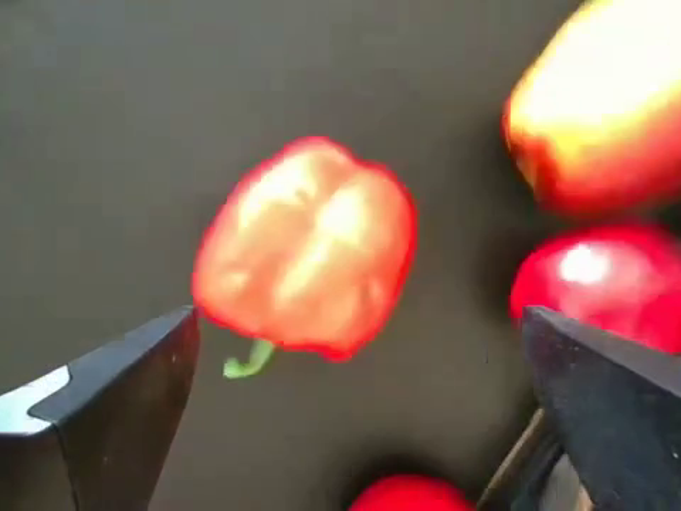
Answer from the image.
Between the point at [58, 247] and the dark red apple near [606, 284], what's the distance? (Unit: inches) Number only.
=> 9.8
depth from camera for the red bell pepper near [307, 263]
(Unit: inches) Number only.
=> 5.9
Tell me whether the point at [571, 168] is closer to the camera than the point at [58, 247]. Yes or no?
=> Yes.
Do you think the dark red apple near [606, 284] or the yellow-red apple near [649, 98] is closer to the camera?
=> yellow-red apple
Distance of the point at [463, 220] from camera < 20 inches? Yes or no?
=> Yes.
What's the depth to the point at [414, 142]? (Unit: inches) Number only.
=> 8.8
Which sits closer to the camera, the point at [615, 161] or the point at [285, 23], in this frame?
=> point at [615, 161]
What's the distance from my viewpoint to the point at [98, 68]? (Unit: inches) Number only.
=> 8.2
